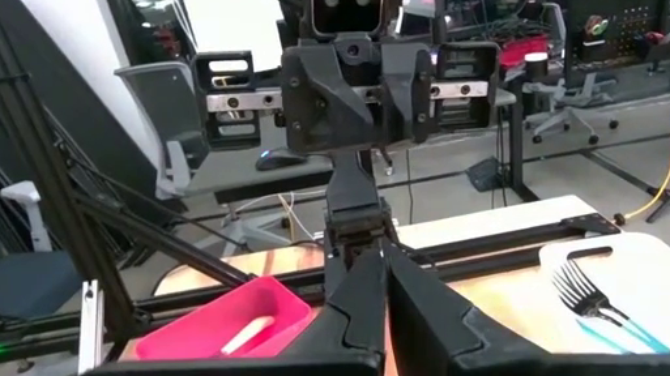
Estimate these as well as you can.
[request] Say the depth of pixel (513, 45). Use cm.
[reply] I'd say 235.2 centimetres.
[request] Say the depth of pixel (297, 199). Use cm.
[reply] I'd say 308.8 centimetres.
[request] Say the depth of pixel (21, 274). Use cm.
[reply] I'd say 159.6 centimetres.
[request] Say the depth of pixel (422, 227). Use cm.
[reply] I'd say 75.8 centimetres.
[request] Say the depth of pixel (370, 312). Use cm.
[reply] I'd say 7.1 centimetres.
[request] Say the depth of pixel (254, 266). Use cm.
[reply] I'd say 75.0 centimetres.
